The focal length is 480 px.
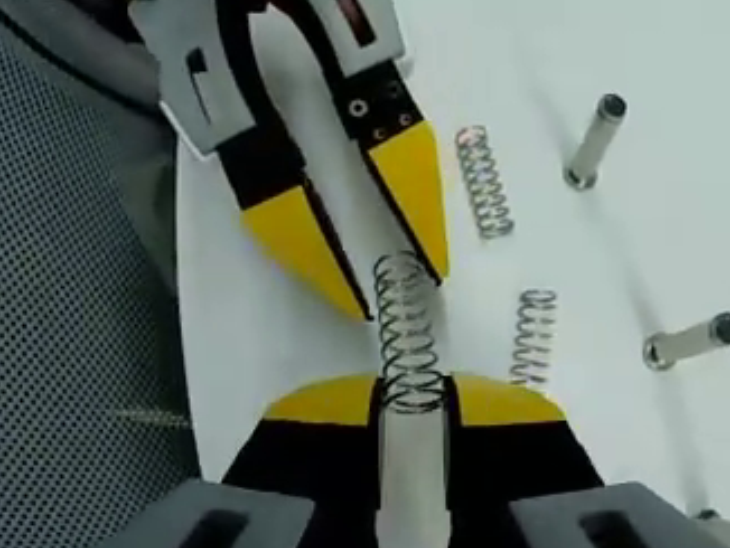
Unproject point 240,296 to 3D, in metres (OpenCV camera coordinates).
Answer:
(-0.058, 0.012, 0.219)

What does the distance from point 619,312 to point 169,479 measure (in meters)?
0.225

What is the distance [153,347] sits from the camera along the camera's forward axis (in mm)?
226

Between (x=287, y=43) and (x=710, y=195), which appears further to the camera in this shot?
(x=287, y=43)

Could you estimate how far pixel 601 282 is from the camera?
0.628ft

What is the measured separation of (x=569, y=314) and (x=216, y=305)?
16.0cm

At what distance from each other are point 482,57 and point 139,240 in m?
0.214

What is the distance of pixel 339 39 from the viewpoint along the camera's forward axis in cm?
13.2

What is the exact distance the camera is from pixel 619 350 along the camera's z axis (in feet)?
0.596

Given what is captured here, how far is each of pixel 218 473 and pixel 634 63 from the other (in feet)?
1.003

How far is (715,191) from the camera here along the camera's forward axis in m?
0.191

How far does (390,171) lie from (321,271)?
38 mm

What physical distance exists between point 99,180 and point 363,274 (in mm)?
144

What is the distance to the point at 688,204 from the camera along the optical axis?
193 mm

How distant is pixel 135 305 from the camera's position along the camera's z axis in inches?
8.80

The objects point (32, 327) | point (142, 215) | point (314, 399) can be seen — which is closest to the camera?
point (314, 399)

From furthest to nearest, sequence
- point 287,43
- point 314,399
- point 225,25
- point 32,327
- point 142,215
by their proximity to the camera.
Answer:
point 287,43 → point 142,215 → point 32,327 → point 225,25 → point 314,399

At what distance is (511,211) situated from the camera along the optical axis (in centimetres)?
20.9

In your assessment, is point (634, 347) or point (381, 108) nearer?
point (381, 108)

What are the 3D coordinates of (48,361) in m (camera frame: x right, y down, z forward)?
(-0.137, 0.046, 0.172)

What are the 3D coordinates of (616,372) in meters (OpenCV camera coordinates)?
(0.104, 0.046, 0.179)

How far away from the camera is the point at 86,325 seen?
0.641ft
